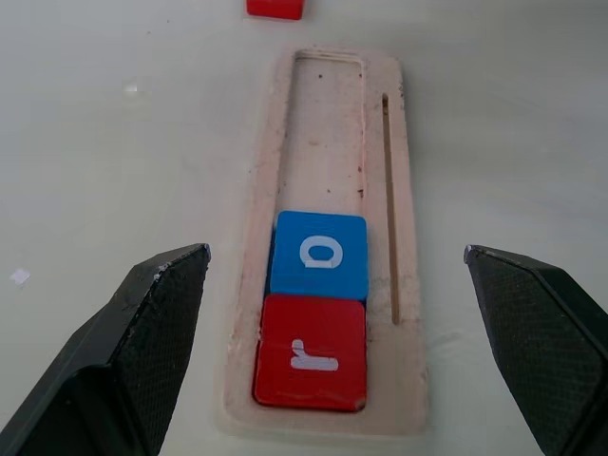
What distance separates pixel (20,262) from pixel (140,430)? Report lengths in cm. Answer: ~9.2cm
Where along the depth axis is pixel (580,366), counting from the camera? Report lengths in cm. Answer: ~6.1cm
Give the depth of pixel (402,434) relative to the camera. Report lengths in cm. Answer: ~10.3cm
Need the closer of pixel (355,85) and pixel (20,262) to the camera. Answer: Pixel (20,262)
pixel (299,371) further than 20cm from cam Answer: No
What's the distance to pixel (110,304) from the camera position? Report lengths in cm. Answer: ~6.6cm
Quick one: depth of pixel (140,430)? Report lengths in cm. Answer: ~6.3cm
